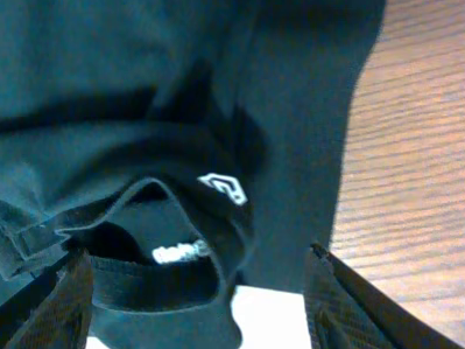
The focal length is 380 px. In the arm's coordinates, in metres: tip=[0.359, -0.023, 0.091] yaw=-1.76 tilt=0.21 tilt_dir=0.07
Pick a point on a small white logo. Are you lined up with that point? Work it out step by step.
Small white logo: at (223, 182)
Going straight down, the gripper lands at: (202, 195)
Error right in the picture ≈ 0.008 m
Error up in the picture ≈ 0.005 m
Picture right, in the arm's axes = (cos(yaw), sin(yaw)) = (cos(-1.76), sin(-1.76)) = (-0.188, -0.982)
Picture up, in the arm's axes = (-sin(yaw), cos(yaw)) = (0.982, -0.188)
Move = error right * picture right + error up * picture up = 0.008 * (-0.188, -0.982) + 0.005 * (0.982, -0.188) = (0.003, -0.009) m
Target = tip + move = (0.359, -0.023) + (0.003, -0.009) = (0.362, -0.032) m
Distance to move = sqrt(0.003^2 + (-0.009)^2) = 0.009 m
Lined up (within 0.02 m)? 0.009 < 0.02, so yes
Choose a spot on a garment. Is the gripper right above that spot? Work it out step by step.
Garment: at (47, 54)
Going straight down, the gripper lands at: (202, 195)
Error right in the picture ≈ -0.076 m
Error up in the picture ≈ 0.054 m
Picture right, in the arm's axes = (cos(yaw), sin(yaw)) = (cos(-1.76), sin(-1.76)) = (-0.188, -0.982)
Picture up, in the arm's axes = (-sin(yaw), cos(yaw)) = (0.982, -0.188)
Move = error right * picture right + error up * picture up = -0.076 * (-0.188, -0.982) + 0.054 * (0.982, -0.188) = (0.067, 0.064) m
Target = tip + move = (0.359, -0.023) + (0.067, 0.064) = (0.426, 0.041) m
Distance to move = sqrt(0.067^2 + 0.064^2) = 0.093 m
Lined up (within 0.02 m)? 0.093 >= 0.02, so no
